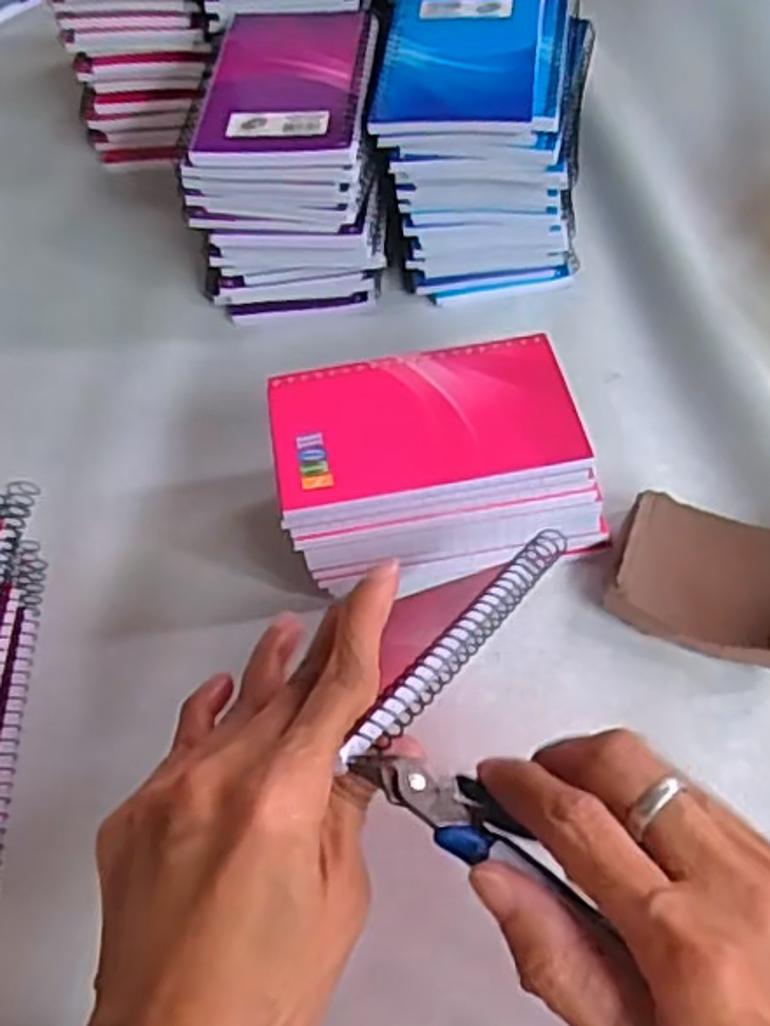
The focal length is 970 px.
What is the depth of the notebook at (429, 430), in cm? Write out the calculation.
Opposite edges: (272, 455), (576, 404)
Physical span ~ 13.3 cm
Span in the image = sqrt((576 - 272)**2 + (455 - 404)**2) = 308 px
Depth = focal length * physical span / span in the image = 970 * 13.3 / 308 = 41.9 cm
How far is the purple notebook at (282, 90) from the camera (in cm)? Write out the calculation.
Opposite edges: (205, 90), (368, 90)
Physical span ~ 8.6 cm
Span in the image = 368 - 205 = 163 px
Depth = focal length * physical span / span in the image = 970 * 8.6 / 163 = 51.2 cm
